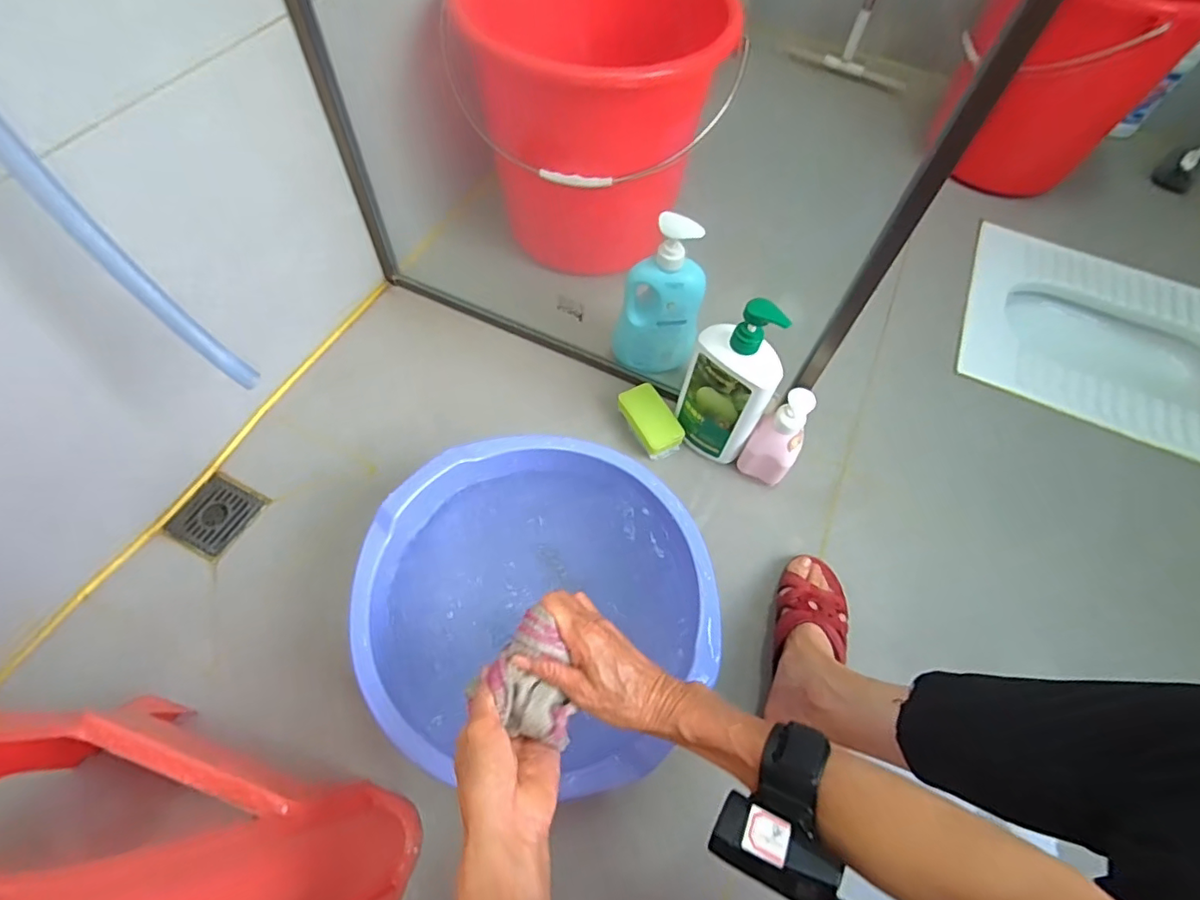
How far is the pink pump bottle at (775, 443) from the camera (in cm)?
74.4
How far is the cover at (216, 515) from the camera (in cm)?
74.2
